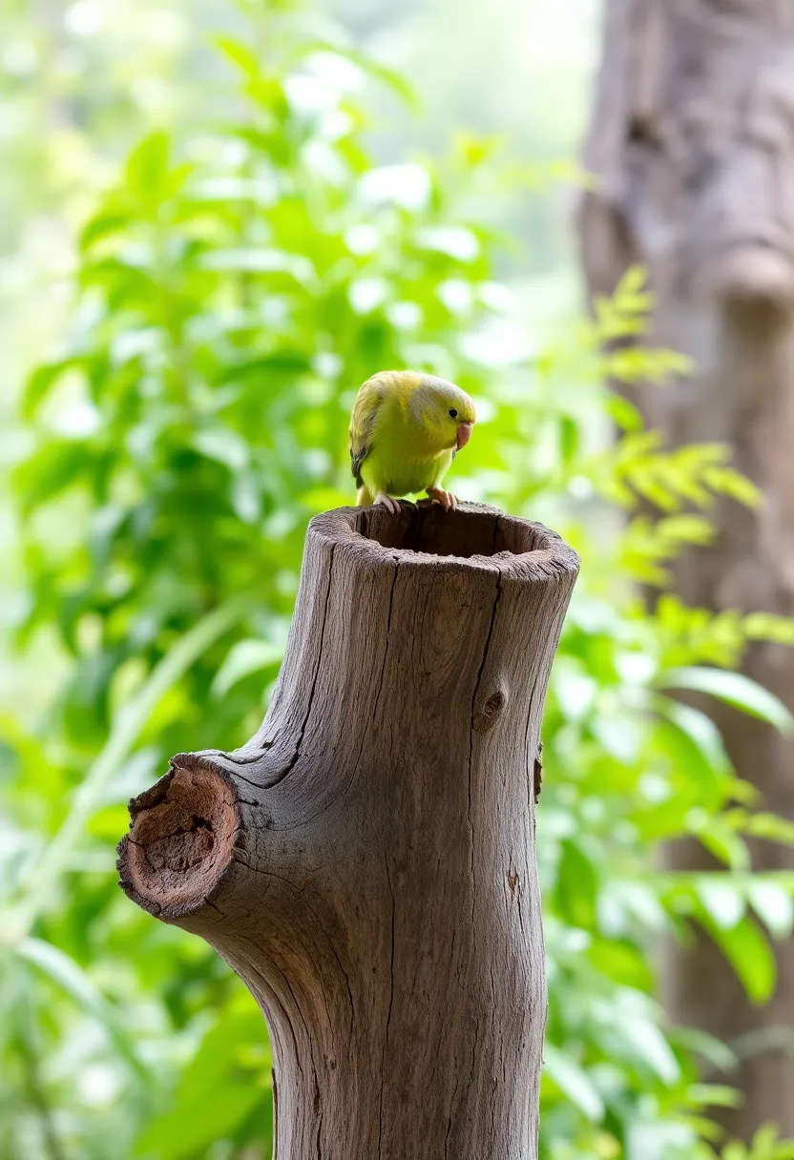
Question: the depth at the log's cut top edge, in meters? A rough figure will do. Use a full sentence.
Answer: As far as I can tell, the log's cut top edge is 1.14 m from the camera.

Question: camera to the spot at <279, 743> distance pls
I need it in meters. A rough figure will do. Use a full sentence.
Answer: Measured from the camera, the spot at <279, 743> is 1.03 m away.

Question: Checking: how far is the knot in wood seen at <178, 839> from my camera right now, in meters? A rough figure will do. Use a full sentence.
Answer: Relative to the camera, the knot in wood seen at <178, 839> sits at a depth of 0.98 m.

